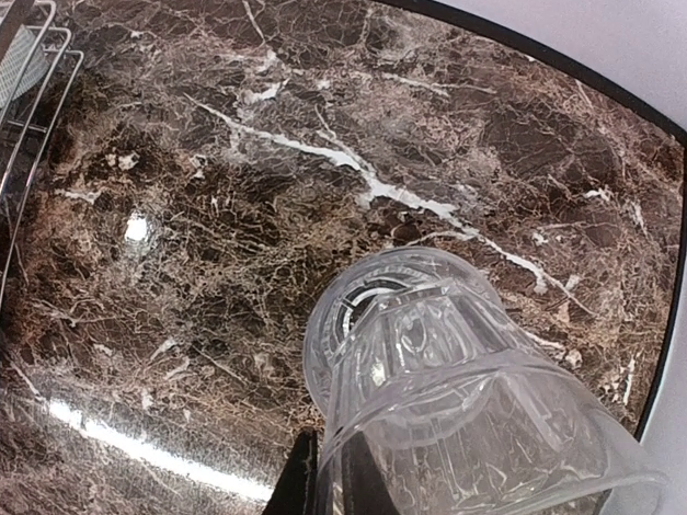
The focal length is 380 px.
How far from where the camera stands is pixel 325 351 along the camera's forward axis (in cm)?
22.4

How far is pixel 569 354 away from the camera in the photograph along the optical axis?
9.20 inches

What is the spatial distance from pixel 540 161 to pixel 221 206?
0.724ft

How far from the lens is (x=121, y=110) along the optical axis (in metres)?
0.225

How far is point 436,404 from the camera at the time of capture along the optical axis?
0.221 meters

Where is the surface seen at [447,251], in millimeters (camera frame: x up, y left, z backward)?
(4, -66, -232)

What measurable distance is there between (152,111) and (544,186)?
0.918 feet

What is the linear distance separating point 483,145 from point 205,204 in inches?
7.40

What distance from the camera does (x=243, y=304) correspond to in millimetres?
224

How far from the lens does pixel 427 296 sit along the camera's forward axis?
0.742ft

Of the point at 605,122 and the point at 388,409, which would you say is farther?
the point at 605,122

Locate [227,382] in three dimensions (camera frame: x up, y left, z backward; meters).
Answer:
(-0.080, 0.073, -0.222)

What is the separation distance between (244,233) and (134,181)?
0.089 meters

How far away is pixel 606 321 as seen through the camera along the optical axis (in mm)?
236

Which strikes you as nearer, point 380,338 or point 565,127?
point 380,338

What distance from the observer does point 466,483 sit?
22.2 cm

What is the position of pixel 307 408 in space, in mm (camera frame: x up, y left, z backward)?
(-95, 22, -224)

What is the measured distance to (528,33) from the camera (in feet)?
0.811

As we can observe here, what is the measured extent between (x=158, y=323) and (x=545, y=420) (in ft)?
0.914

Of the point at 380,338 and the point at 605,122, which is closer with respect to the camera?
the point at 380,338

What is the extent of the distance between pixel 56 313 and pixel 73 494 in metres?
0.155
